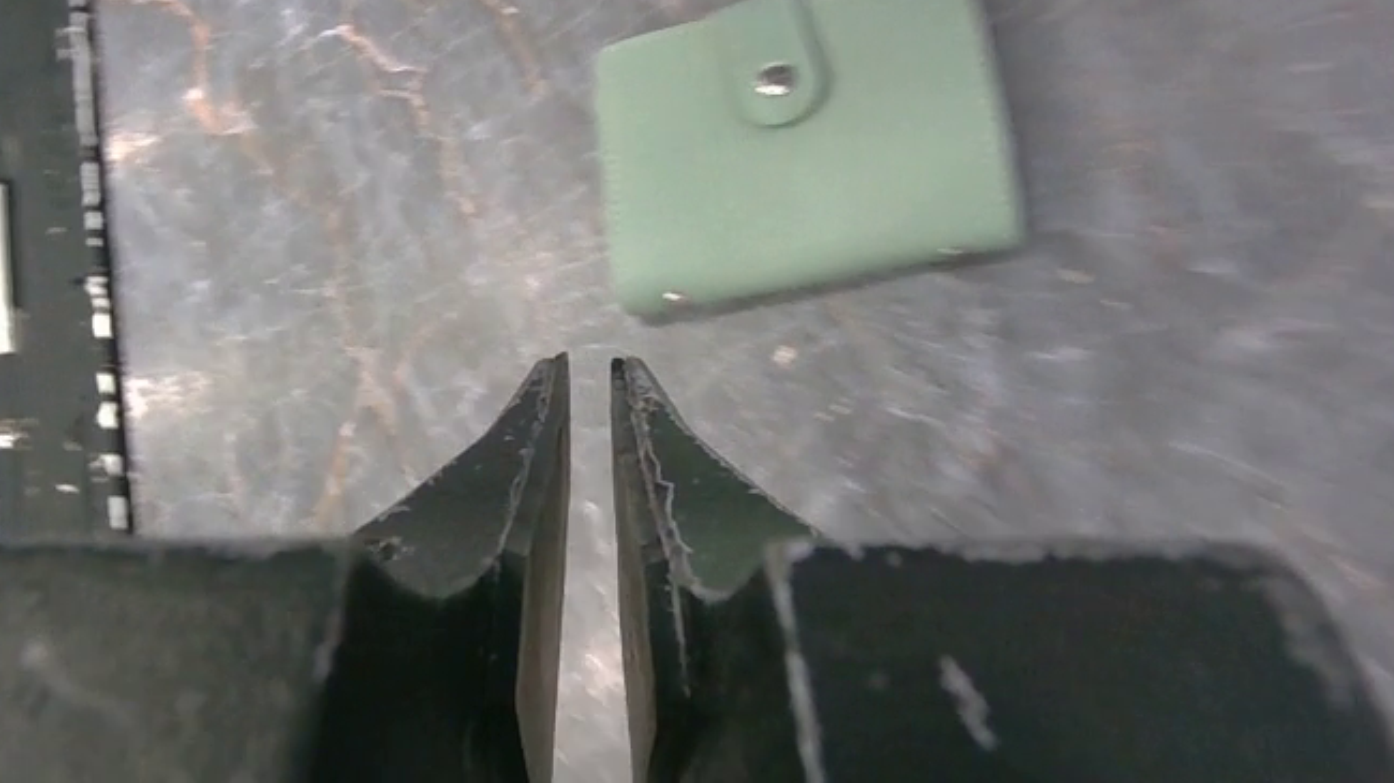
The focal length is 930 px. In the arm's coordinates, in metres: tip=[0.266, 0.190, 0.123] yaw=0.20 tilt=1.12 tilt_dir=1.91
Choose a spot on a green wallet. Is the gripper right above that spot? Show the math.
Green wallet: pixel (801, 116)
Going straight down, the gripper lands at: (704, 415)
Error right in the image ≈ 0.030 m
Error up in the image ≈ 0.078 m
Image right, in the arm's axes = (cos(yaw), sin(yaw)) = (cos(0.20), sin(0.20)) = (0.980, 0.199)
Image up, in the arm's axes = (-sin(yaw), cos(yaw)) = (-0.199, 0.980)
Move = error right × image right + error up × image up = 0.030 × (0.980, 0.199) + 0.078 × (-0.199, 0.980) = (0.014, 0.082) m
New position = tip + move = (0.266, 0.190) + (0.014, 0.082) = (0.280, 0.272) m
Distance to move = √(0.014² + 0.082²) = 0.083 m
Lined up (within 0.02 m)? 0.083 ≥ 0.02, so no
